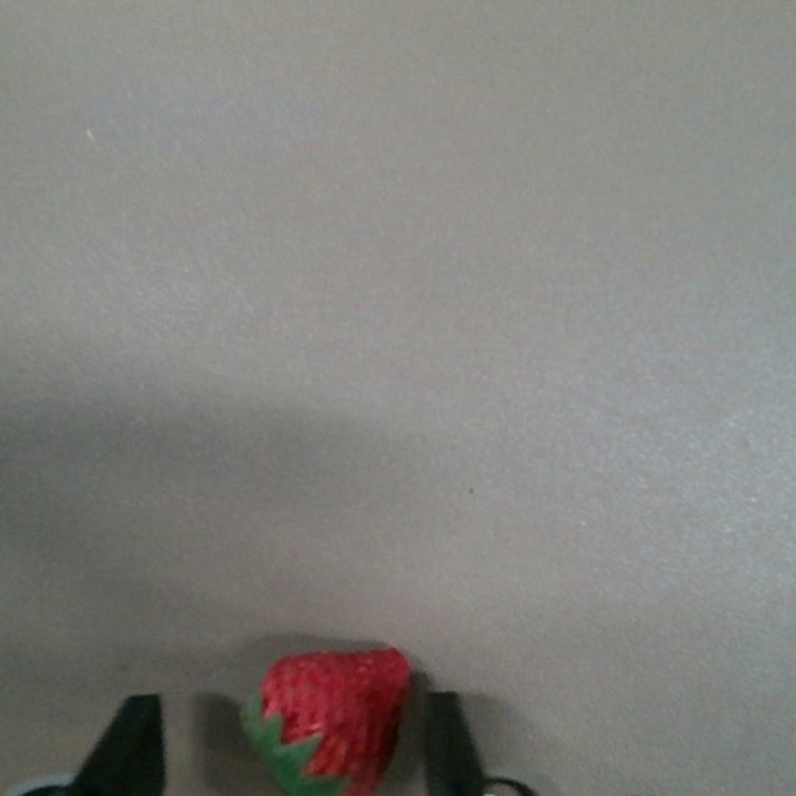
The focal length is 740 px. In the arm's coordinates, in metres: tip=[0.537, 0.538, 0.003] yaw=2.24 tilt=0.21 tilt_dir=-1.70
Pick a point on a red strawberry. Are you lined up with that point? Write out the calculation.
Red strawberry: pixel (322, 720)
Going straight down, the gripper lands at: (292, 726)
Offset right in the picture ≈ 0.010 m
Offset up in the picture ≈ 0.008 m
Picture right, in the arm's axes = (cos(yaw), sin(yaw)) = (cos(2.24), sin(2.24)) = (-0.620, 0.784)
Picture up, in the arm's axes = (-sin(yaw), cos(yaw)) = (-0.784, -0.620)
Move = offset right * picture right + offset up * picture up = 0.010 * (-0.620, 0.784) + 0.008 * (-0.784, -0.620) = (-0.012, 0.003) m
Goal = tip + move = (0.537, 0.538) + (-0.012, 0.003) = (0.525, 0.541) m
Length of the move = sqrt((-0.012)^2 + 0.003^2) = 0.012 m
Lined up (within 0.02 m)? 0.012 < 0.02, so yes
